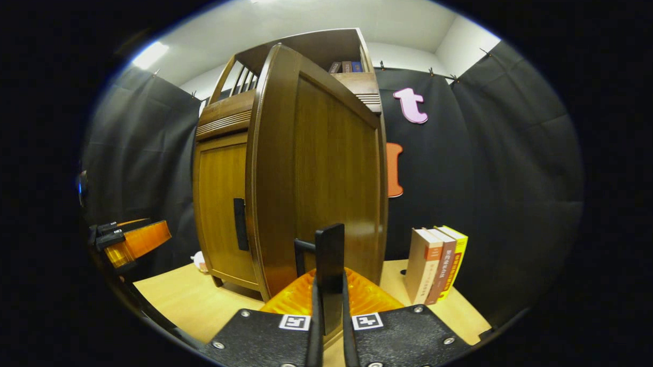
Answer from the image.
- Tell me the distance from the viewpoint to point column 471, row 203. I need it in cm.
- 72.2 centimetres
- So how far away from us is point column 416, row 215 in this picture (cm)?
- 82.3 centimetres
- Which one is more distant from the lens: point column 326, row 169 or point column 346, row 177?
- Point column 346, row 177
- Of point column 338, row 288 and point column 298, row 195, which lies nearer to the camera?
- Point column 338, row 288
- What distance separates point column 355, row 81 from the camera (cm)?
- 35.2 centimetres
